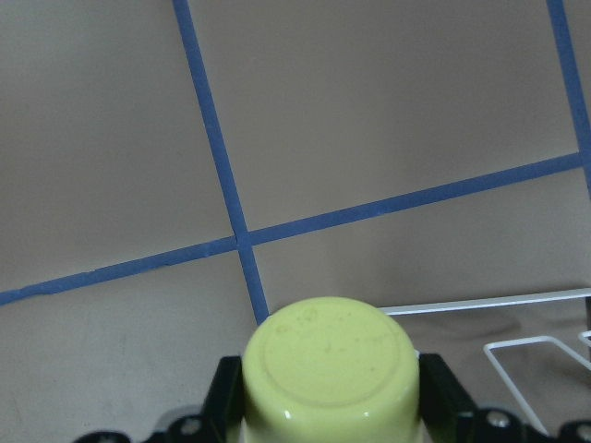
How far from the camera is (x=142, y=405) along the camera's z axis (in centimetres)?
30.7

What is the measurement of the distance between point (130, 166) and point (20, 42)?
0.383 feet

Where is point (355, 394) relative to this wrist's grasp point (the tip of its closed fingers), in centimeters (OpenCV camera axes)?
(0.7, -0.2, -2.2)

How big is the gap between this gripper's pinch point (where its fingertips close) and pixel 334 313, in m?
0.02

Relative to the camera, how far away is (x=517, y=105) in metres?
0.28

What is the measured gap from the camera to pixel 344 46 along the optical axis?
11.24 inches

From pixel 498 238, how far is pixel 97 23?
1.015ft

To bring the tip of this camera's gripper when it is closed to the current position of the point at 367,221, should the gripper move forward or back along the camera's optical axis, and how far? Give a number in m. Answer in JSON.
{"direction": "forward", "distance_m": 0.131}

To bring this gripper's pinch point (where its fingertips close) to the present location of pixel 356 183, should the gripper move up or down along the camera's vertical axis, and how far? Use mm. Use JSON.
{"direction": "up", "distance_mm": 84}

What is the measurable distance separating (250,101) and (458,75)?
0.455ft

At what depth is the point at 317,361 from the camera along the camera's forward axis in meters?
0.15

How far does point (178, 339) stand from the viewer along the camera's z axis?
0.994ft

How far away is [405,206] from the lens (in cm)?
28.9

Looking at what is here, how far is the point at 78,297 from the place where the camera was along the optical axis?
1.003 feet

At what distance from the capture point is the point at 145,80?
11.61 inches

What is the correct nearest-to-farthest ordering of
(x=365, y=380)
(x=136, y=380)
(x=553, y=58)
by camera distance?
(x=365, y=380) < (x=553, y=58) < (x=136, y=380)

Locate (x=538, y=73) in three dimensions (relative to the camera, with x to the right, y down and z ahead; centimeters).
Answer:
(15.7, -9.7, 27.9)

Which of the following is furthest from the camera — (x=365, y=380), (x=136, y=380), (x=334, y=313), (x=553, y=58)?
(x=136, y=380)

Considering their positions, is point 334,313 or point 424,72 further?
point 424,72

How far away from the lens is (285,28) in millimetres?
287

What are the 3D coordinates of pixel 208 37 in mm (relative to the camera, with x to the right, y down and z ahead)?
(-60, -125, 291)

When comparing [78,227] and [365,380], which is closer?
[365,380]

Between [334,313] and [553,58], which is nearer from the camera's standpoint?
[334,313]

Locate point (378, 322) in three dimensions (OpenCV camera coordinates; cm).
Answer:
(3.0, 3.8, 16.2)

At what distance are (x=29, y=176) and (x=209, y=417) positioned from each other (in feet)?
0.87

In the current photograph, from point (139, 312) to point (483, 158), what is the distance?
258mm

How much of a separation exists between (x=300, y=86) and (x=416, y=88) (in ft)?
0.25
